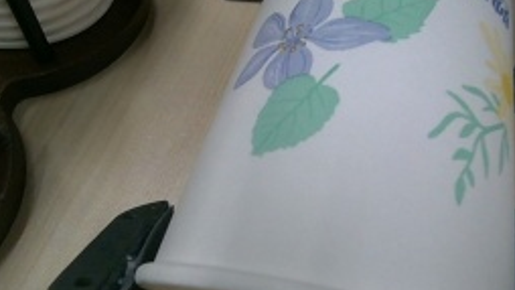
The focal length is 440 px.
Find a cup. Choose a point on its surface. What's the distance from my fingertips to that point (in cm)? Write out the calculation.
Where the fingertips would meet: at (316, 226), depth: about 11.2 cm
Cup: at (339, 236), depth: about 4.8 cm
Forward = object depth - fingertip depth = 4.8 - 11.2 = -6.4 cm
Right of the fingertips: about -0.3 cm
Down from the fingertips: about -0.3 cm
Total distance = sqrt(forward^2 + right^2 + down^2) = sqrt((-6.4)^2 + (-0.3)^2 + (-0.3)^2) = 6.4 cm
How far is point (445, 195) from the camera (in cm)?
5.1
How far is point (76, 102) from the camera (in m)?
0.171
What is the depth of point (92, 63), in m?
0.172
